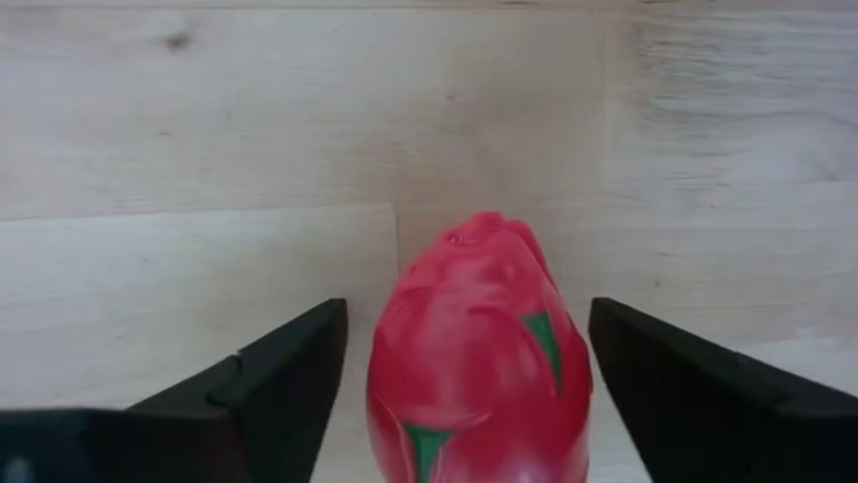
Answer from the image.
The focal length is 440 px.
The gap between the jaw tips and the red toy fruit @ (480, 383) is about 0.035 m.
